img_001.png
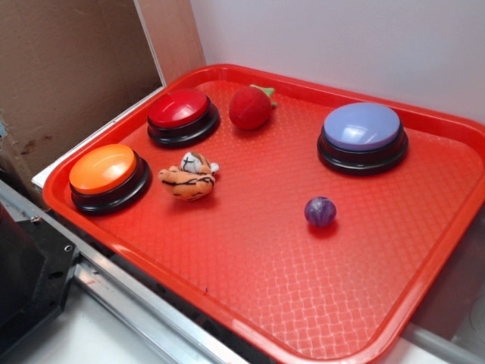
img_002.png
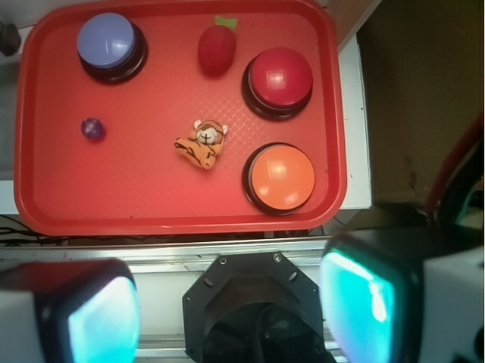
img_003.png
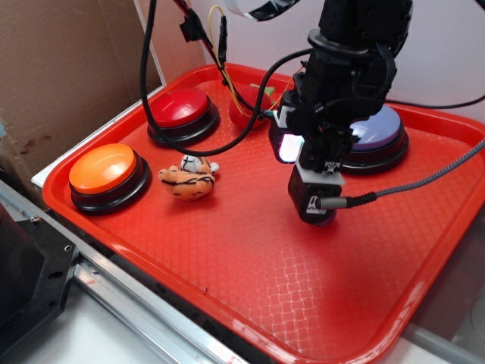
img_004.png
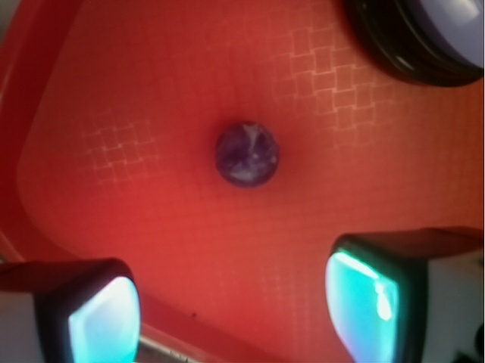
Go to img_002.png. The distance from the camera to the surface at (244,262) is 27.4 centimeters.
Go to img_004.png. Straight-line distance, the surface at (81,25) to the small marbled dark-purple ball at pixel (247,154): 8.7 centimeters.
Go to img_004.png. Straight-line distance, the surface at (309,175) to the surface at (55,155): 12.4 centimeters.
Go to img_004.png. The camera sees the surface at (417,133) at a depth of 11.0 centimeters.
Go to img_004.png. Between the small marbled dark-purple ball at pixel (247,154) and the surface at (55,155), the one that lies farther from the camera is the surface at (55,155).
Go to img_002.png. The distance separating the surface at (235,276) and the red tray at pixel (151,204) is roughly 12.9 centimeters.
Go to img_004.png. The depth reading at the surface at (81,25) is 9.6 centimeters.
